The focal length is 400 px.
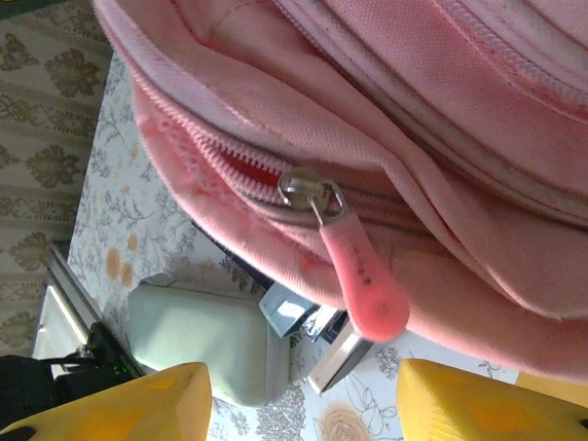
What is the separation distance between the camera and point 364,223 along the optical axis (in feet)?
0.35

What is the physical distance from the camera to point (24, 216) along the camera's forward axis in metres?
0.60

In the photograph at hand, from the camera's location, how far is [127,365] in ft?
1.44

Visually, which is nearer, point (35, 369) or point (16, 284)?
point (35, 369)

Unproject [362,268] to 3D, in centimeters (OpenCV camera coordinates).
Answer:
(1.6, 1.1, 9.4)

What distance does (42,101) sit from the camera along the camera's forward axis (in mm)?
568

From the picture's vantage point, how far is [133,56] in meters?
0.10

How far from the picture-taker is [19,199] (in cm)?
59.2

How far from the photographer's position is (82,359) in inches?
16.85

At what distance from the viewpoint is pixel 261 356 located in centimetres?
25.8

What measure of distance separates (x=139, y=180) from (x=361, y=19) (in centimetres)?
40.8

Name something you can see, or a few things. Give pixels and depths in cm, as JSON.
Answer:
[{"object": "bag", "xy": [481, 105], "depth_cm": 10.2}, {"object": "case", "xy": [198, 340], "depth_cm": 28.3}]

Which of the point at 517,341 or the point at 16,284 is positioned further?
the point at 16,284

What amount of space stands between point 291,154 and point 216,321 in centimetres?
20.0

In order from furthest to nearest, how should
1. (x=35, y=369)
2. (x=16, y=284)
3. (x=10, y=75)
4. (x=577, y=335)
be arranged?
(x=16, y=284)
(x=10, y=75)
(x=35, y=369)
(x=577, y=335)

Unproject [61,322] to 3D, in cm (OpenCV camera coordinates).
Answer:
(-34.7, 15.2, 59.4)

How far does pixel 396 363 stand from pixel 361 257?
0.533 ft

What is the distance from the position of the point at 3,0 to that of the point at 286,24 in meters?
0.09
